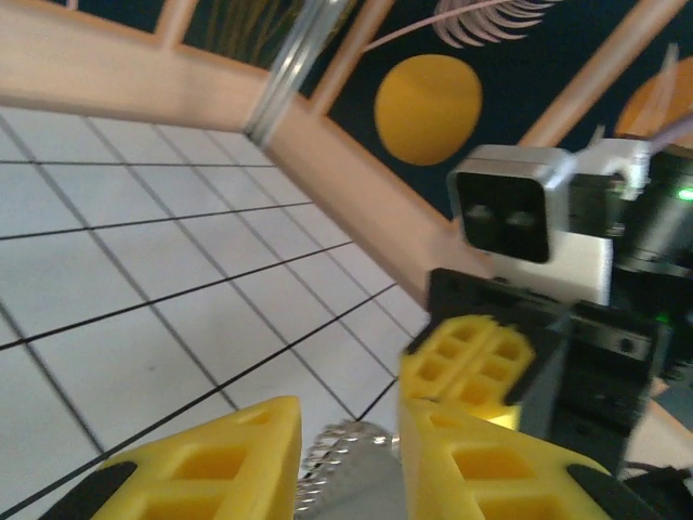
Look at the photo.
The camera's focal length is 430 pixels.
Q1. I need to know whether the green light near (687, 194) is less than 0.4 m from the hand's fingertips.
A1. Yes.

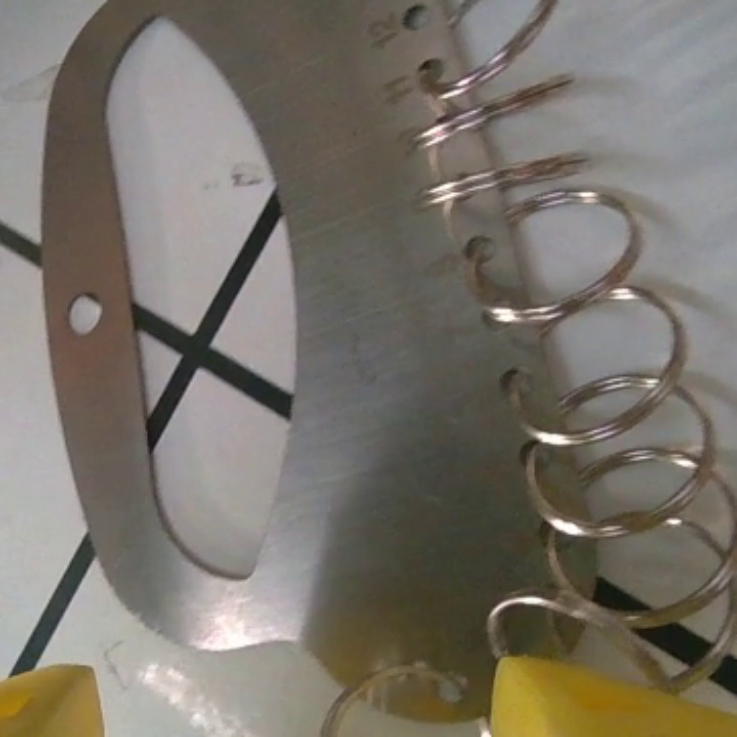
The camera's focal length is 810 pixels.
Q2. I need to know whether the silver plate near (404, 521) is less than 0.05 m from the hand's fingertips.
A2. Yes.

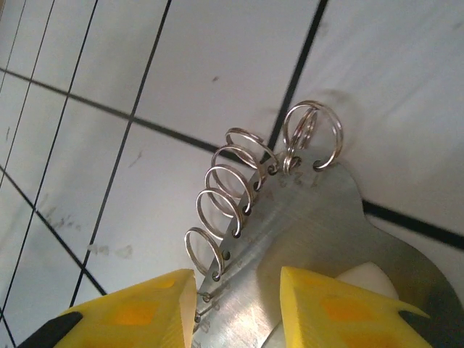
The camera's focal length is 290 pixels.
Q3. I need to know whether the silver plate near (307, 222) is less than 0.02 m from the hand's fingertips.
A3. No.

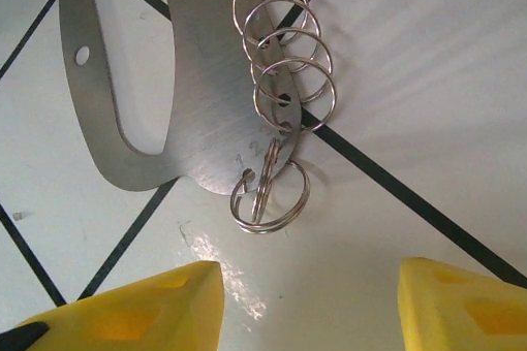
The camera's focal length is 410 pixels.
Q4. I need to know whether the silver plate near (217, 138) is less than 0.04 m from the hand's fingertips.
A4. No.

